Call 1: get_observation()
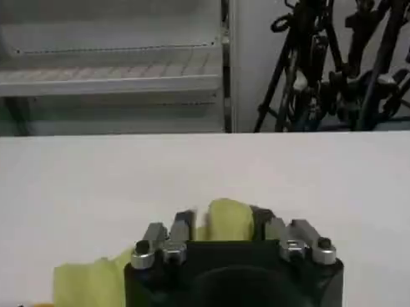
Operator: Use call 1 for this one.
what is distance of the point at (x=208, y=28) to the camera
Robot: 105 cm.
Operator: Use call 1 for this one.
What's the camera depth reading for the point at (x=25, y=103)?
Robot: 124 cm.
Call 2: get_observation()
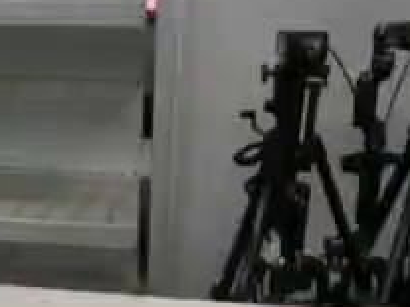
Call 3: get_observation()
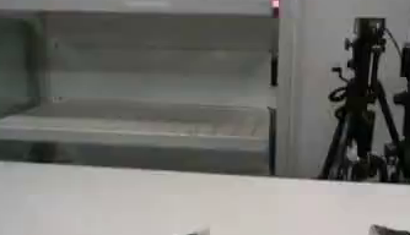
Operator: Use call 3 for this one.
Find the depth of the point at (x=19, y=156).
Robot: 160 cm.
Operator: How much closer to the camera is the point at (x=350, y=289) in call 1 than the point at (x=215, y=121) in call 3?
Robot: 117 cm.
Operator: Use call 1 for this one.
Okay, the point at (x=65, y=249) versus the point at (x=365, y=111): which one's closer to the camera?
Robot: The point at (x=65, y=249).
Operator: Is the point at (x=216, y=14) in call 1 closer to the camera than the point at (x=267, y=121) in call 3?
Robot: Yes.
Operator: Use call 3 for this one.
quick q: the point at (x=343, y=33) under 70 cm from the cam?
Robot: No.
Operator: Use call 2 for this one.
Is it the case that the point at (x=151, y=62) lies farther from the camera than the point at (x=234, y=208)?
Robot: No.
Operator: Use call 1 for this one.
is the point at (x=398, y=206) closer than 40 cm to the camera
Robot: Yes.
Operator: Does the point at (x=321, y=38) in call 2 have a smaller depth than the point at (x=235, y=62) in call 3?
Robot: Yes.
